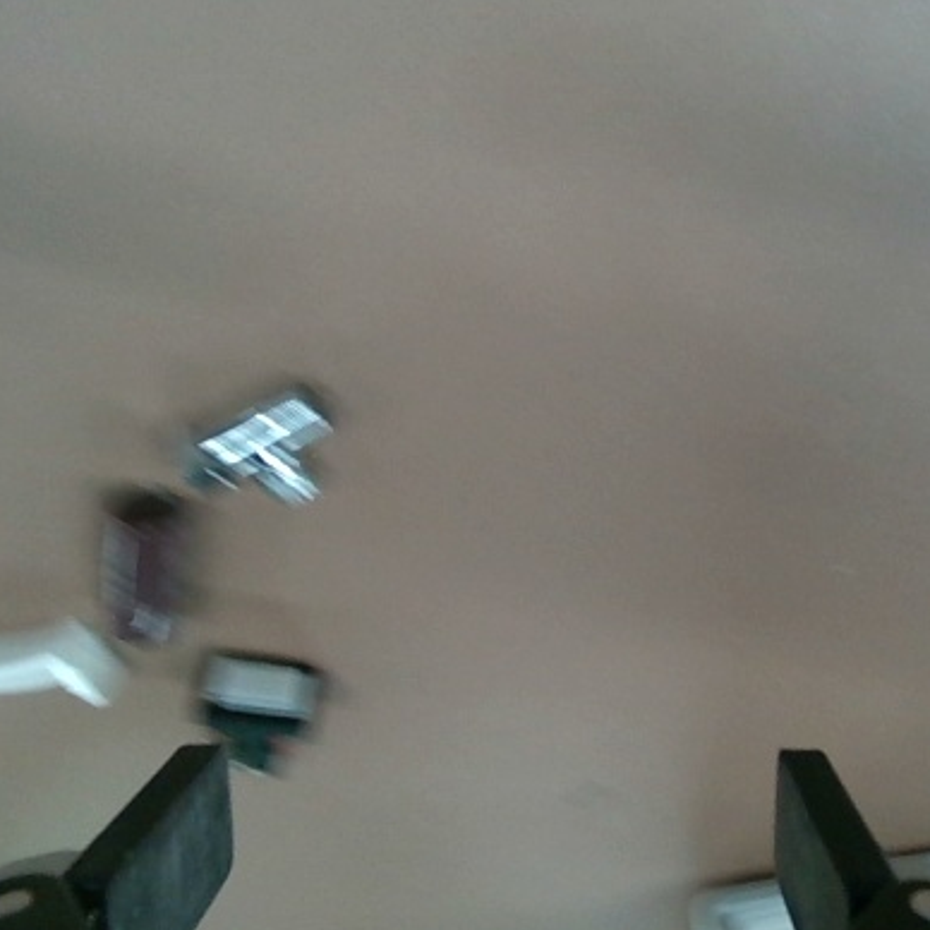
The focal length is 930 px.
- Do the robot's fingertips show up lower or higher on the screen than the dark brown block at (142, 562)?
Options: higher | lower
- lower
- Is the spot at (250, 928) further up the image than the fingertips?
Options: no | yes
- no
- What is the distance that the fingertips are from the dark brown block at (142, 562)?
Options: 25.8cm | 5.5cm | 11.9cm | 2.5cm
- 25.8cm
